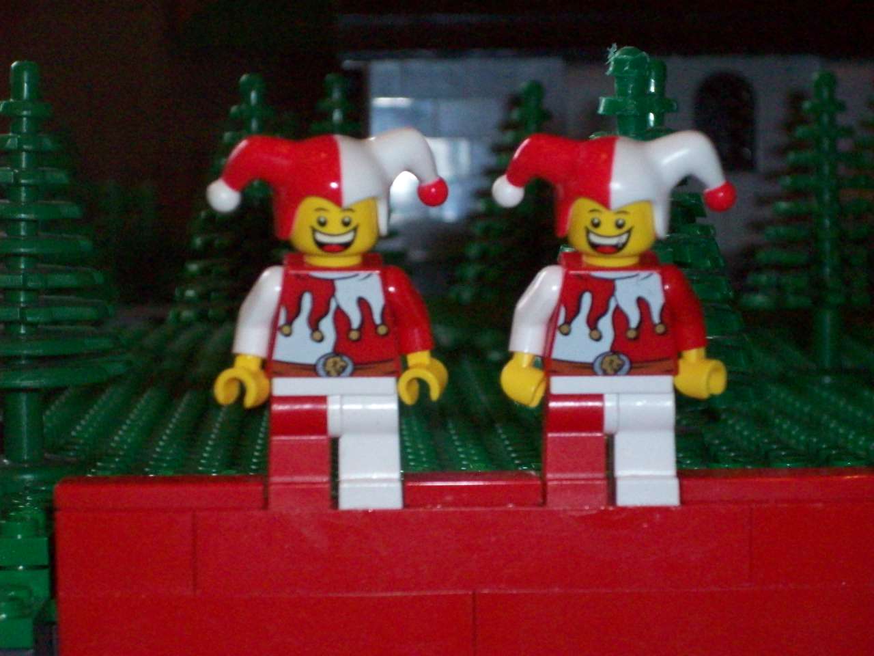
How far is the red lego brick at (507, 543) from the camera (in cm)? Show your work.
Endpoints: (196, 556), (748, 543)
Physical size ≈ 6.5 cm
Size in pixels = √((748 - 196)² + (556 - 543)²) = 552 px
Focal length ≈ 2800 px
Depth = focal length × physical size / size in pixels = 2800 × 6.5 / 552 = 33.0 cm
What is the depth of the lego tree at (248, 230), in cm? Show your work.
Endpoints: (258, 74), (188, 325)
Physical size ≈ 5.1 cm
Size in pixels = √((258 - 188)² + (325 - 74)²) = 261 px
Depth = focal length × physical size / size in pixels = 2800 × 5.1 / 261 = 54.7 cm
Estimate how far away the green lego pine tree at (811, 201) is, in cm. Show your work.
Endpoints: (832, 72), (757, 311)
Physical size ≈ 5.0 cm
Size in pixels = √((832 - 757)² + (311 - 72)²) = 250 px
Depth = focal length × physical size / size in pixels = 2800 × 5.0 / 250 = 56.0 cm
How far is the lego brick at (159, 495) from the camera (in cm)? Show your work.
Endpoints: (54, 492), (265, 492)
Physical size ≈ 2.5 cm
Size in pixels = 265 - 54 = 211 px
Depth = focal length × physical size / size in pixels = 2800 × 2.5 / 211 = 33.2 cm
